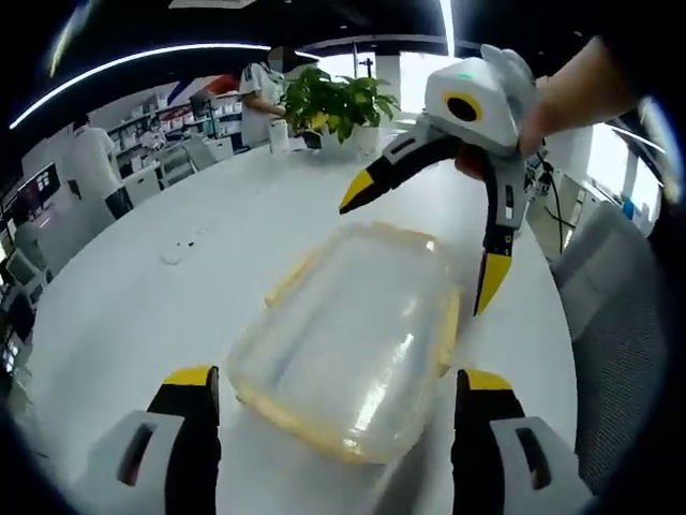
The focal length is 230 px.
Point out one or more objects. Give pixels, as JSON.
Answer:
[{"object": "clear container", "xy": [349, 338]}]

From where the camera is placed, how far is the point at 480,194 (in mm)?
479

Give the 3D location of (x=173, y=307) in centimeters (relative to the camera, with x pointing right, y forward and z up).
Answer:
(-21.2, 23.0, -5.3)

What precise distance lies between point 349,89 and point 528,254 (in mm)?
633

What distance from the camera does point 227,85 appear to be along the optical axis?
355.3cm

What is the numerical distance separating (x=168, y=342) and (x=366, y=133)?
28.46 inches

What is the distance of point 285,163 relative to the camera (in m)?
0.701

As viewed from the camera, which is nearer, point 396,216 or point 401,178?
point 401,178

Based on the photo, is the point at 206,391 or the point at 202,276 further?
the point at 202,276

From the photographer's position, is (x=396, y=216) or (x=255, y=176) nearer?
(x=396, y=216)

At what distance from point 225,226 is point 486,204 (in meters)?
0.556

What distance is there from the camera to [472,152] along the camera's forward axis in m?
0.170

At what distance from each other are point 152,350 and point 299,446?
194 mm

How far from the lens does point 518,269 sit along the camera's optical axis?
0.262 m

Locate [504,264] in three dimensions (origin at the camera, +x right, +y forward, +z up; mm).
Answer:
(121, 135, 1)

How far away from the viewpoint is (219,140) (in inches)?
99.77

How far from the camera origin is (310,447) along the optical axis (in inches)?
4.90

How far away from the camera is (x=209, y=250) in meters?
0.321
